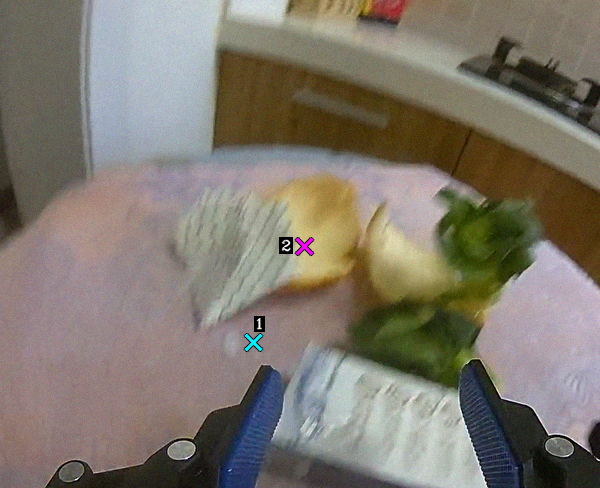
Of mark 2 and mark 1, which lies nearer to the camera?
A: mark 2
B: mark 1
B: mark 1
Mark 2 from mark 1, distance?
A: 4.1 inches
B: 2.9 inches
B: 2.9 inches
